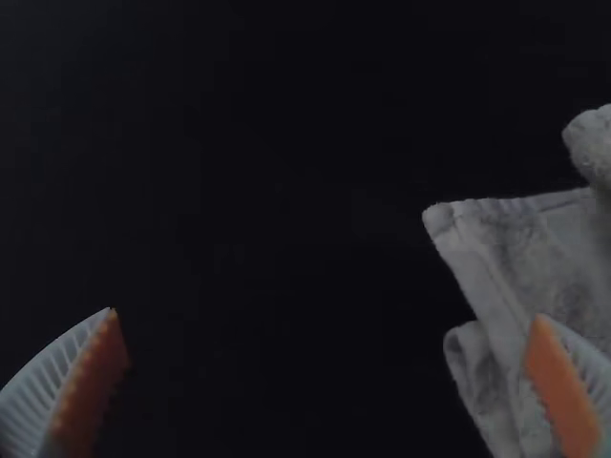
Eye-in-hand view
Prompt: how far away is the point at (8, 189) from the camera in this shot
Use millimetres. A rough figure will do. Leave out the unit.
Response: 200

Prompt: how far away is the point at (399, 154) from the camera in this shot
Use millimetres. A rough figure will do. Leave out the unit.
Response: 239

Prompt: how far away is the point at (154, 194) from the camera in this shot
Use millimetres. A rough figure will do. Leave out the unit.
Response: 211

